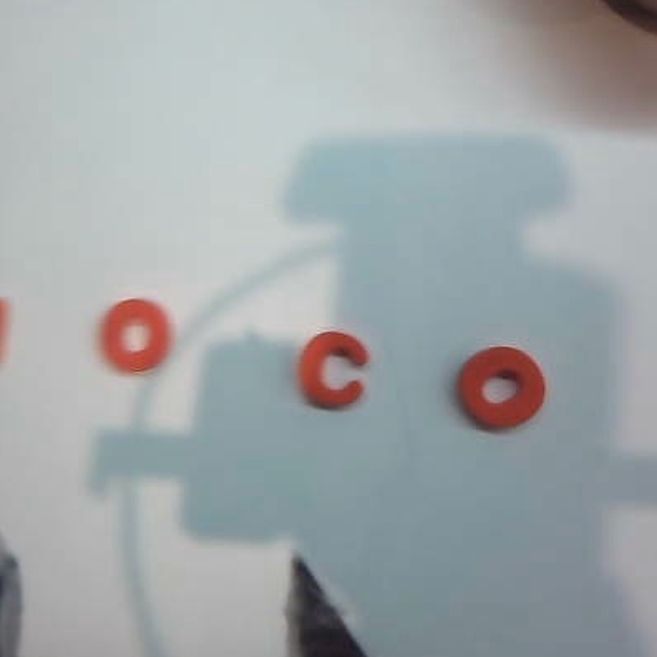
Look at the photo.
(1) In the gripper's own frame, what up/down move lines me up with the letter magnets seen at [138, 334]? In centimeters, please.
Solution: The gripper should go 7.0 centimeters down.
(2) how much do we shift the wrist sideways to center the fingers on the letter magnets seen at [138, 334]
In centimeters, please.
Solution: 2.2 centimeters to the left, roughly.
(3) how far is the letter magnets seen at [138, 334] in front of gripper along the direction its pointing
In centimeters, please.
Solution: 14.9 centimeters more.
